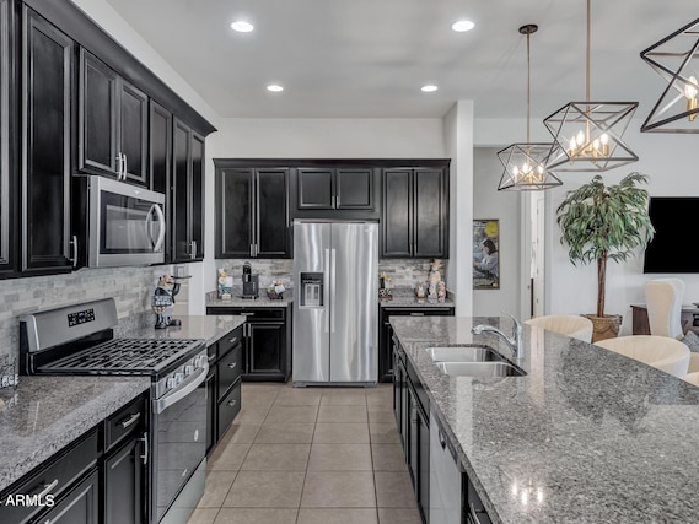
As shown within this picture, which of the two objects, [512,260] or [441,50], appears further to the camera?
[512,260]

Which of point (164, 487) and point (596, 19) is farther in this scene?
point (596, 19)

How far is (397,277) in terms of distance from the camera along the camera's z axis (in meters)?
5.77

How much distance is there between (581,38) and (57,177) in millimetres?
3413

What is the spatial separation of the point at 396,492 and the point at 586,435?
5.85ft

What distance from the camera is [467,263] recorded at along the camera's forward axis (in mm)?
5148

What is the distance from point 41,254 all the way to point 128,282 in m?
1.48

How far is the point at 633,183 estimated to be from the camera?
5.25 meters

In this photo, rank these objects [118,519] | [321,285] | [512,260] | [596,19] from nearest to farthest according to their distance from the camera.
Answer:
[118,519] < [596,19] < [321,285] < [512,260]

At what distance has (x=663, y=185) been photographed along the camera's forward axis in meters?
5.71

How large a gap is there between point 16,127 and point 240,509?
7.08ft

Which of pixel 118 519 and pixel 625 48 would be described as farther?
pixel 625 48

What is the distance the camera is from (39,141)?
1946 mm

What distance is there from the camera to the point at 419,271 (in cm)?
578

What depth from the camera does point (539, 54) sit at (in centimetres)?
379

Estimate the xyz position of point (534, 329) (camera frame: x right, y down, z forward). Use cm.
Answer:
(125, 46, 333)

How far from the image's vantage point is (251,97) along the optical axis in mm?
4970

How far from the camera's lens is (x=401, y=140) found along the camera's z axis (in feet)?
18.7

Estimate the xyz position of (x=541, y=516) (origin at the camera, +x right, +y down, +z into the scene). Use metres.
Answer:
(0.38, 0.51, 0.99)

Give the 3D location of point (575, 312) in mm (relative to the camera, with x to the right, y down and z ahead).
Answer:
(2645, 590, 5751)

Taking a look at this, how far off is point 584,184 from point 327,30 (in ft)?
12.2

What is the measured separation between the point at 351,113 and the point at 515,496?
492 cm

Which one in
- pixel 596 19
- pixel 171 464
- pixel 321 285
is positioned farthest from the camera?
pixel 321 285
